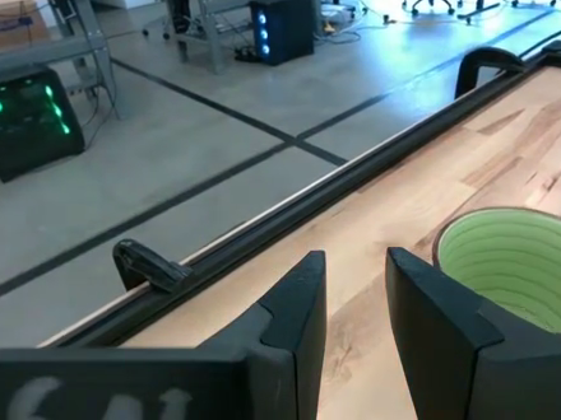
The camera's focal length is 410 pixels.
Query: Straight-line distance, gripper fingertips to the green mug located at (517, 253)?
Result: 163 millimetres
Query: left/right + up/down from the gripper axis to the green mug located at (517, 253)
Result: right by 104 millimetres; down by 56 millimetres
